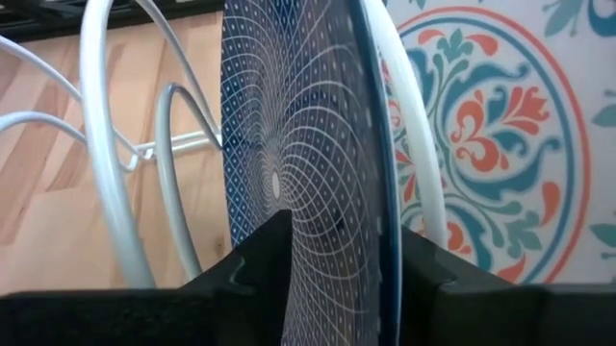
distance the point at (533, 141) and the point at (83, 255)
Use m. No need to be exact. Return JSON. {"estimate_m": 0.29}
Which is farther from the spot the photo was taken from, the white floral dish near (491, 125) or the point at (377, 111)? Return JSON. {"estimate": "white floral dish near (491, 125)"}
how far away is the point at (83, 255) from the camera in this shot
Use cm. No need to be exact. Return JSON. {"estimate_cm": 24}
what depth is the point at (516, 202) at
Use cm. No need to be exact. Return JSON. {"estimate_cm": 10}
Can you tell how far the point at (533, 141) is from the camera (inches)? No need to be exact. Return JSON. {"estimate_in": 4}
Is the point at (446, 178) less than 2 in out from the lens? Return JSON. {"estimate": false}
